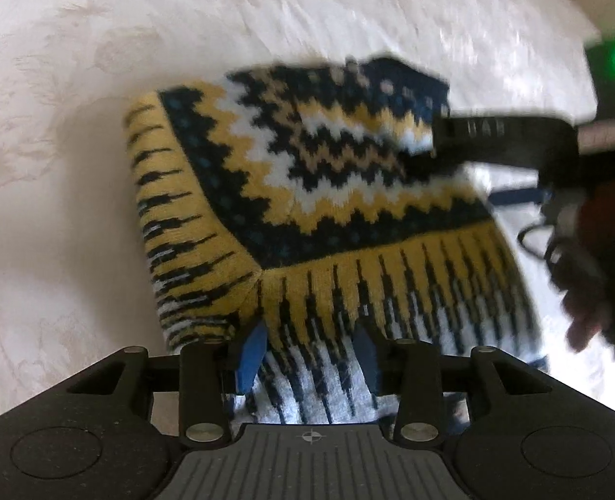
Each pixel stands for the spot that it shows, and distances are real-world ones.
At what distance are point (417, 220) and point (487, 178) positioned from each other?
4.91 inches

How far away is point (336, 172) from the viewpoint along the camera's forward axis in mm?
182

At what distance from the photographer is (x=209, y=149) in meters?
0.165

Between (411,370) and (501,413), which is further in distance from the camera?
(411,370)

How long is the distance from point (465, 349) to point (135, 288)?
165 millimetres

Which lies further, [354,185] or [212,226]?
[354,185]

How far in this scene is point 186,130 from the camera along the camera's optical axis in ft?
0.544

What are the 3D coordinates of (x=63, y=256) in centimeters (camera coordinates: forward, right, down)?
(15.4, -12.4, 0.4)

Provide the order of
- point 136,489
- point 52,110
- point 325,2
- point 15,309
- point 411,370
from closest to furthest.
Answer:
point 136,489
point 411,370
point 15,309
point 52,110
point 325,2

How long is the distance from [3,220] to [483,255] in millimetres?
266

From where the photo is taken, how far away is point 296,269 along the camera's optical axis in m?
0.160

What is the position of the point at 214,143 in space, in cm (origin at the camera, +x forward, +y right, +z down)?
(16.7, -4.5, -5.2)

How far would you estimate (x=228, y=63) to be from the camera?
0.756ft

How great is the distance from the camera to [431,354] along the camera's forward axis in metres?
0.091

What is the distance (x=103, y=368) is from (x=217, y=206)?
3.66 inches

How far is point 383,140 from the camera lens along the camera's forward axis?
0.646 ft

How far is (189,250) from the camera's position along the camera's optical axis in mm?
150

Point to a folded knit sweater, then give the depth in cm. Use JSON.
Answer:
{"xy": [316, 190], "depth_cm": 17.6}
